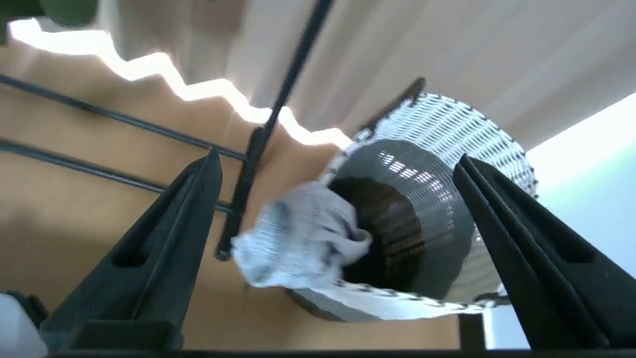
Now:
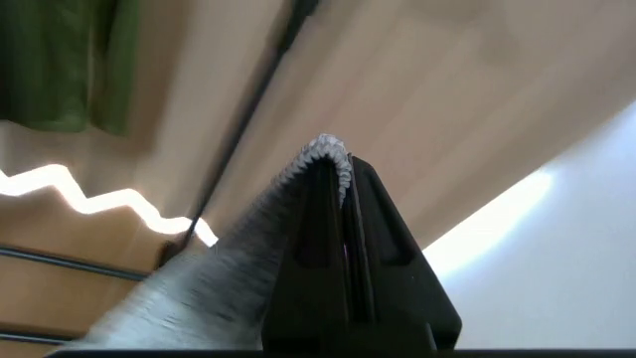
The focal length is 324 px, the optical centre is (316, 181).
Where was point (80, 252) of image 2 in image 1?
[186, 131]
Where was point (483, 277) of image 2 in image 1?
[588, 182]
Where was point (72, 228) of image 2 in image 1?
[177, 111]
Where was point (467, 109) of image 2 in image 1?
out of view
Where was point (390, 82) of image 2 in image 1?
out of view
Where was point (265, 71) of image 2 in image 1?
out of view
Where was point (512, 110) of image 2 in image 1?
out of view
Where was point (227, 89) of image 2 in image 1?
out of view
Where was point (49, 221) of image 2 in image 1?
[159, 104]
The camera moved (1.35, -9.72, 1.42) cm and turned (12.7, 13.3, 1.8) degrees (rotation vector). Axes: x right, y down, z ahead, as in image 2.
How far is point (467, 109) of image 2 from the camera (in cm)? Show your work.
In image 1: out of view, so can't triangulate
Depth by eye ≈ 70.4 cm
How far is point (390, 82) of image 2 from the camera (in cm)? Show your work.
In image 1: out of view, so can't triangulate
Depth by eye ≈ 63.3 cm
